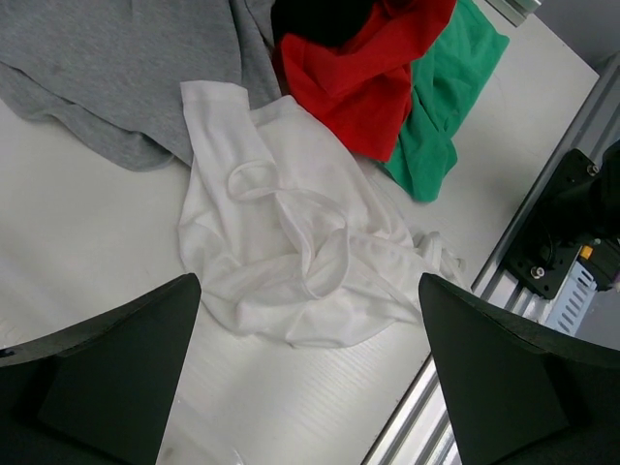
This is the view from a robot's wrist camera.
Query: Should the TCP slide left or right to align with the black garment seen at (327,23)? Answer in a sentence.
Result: With the gripper as reference, the black garment seen at (327,23) sits to the right.
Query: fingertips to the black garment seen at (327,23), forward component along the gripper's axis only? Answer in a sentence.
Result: The approach depth from the fingertips to the black garment seen at (327,23) is about 0.292 m.
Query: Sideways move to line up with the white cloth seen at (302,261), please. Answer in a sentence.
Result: The arm's lateral step to align the jaws with the white cloth is 0.007 m left.
